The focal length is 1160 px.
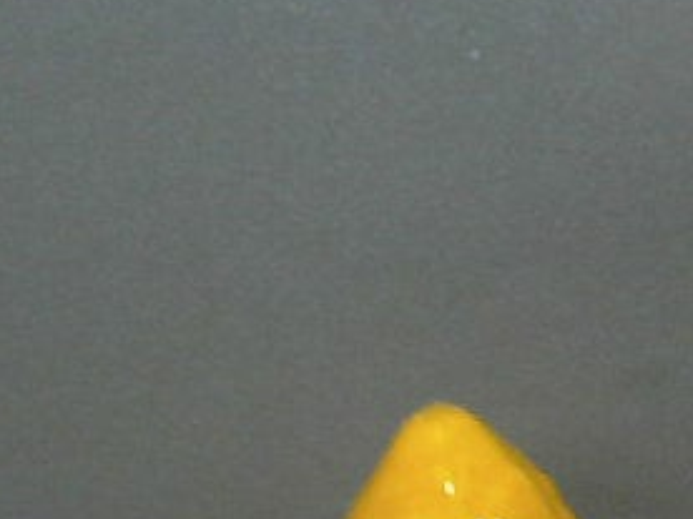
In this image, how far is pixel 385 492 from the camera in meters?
0.141

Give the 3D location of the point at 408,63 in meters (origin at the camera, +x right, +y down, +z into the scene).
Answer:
(0.009, -0.028, 0.170)

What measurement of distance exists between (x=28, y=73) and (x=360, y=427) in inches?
2.76

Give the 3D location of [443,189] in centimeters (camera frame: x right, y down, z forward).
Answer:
(1.4, -1.0, 16.9)

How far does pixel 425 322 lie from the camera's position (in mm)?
168

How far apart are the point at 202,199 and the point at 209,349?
22 mm

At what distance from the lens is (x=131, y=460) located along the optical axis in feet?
0.554

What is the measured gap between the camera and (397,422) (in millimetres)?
168

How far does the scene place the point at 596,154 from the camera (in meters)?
0.168

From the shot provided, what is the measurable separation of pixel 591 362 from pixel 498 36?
49 mm

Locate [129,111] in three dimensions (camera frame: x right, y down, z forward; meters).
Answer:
(-0.031, -0.021, 0.171)

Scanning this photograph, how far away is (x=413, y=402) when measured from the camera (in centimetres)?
16.8

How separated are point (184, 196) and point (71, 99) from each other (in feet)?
0.071

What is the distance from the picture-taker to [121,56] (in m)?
0.171

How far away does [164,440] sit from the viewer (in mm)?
169

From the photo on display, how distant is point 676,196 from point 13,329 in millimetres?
98

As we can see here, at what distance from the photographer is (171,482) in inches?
6.63

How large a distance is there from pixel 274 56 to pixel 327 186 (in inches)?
0.80
